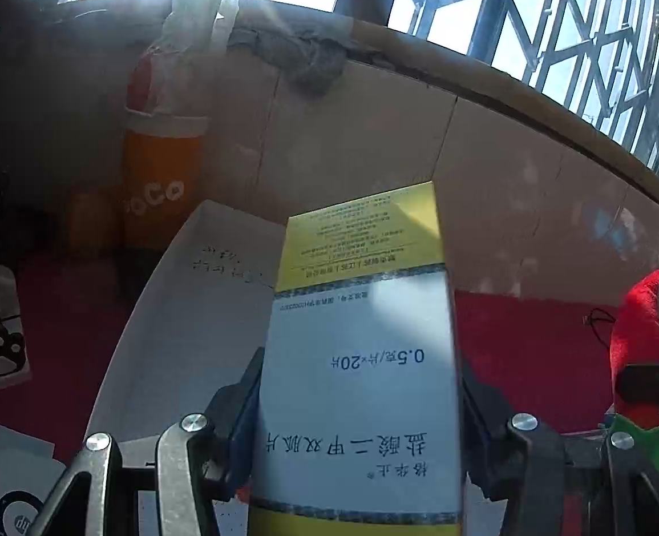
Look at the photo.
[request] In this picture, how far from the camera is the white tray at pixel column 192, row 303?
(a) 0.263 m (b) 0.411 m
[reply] a
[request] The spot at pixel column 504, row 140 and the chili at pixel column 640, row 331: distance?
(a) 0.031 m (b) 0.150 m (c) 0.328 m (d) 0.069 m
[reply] c
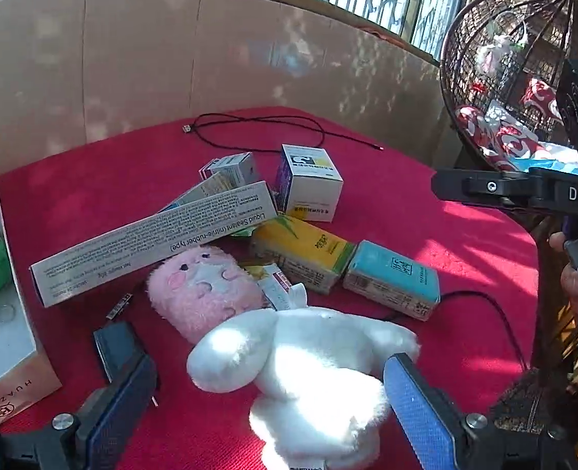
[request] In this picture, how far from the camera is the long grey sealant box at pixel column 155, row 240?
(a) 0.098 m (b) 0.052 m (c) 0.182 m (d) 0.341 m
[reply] c
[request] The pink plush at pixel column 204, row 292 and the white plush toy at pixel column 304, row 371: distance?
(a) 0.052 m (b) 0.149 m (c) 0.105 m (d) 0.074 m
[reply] d
